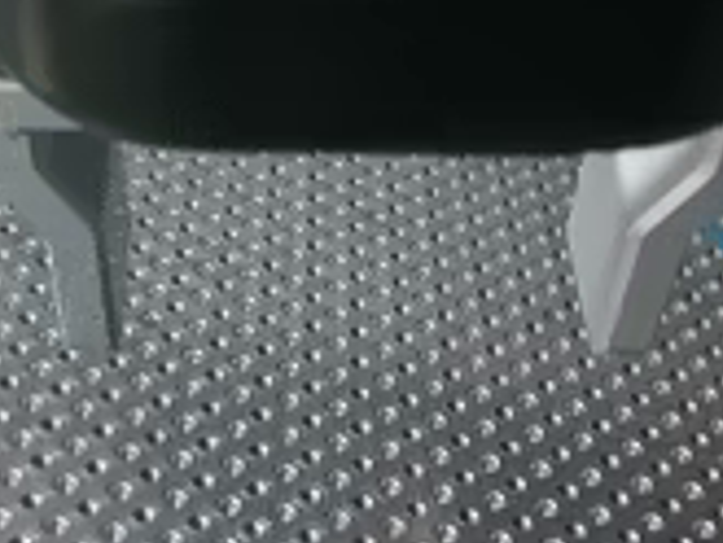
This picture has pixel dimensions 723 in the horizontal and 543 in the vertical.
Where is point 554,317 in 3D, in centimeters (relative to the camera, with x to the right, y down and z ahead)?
(8.7, 2.1, 61.3)

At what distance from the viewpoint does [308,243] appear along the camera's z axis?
2.048 ft

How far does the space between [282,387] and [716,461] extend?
0.178 meters

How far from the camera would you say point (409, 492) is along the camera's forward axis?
1.657 ft

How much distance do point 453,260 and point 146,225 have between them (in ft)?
0.478

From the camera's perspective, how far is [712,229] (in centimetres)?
69.6

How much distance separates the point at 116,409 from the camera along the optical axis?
0.512m

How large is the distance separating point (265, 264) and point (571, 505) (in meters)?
0.177

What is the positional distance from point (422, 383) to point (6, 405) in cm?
17.1

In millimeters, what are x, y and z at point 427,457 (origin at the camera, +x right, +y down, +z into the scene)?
(25, 73, 523)

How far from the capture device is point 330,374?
55.4cm

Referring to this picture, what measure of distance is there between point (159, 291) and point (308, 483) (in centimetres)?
12.4

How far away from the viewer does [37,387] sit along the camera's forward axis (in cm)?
51.4

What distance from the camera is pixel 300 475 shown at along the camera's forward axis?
0.503 m

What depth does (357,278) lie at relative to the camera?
23.97 inches

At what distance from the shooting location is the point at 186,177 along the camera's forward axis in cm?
64.9

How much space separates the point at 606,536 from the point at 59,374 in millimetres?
219

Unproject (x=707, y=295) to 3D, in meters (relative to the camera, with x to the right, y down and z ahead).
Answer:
(0.163, 0.011, 0.646)
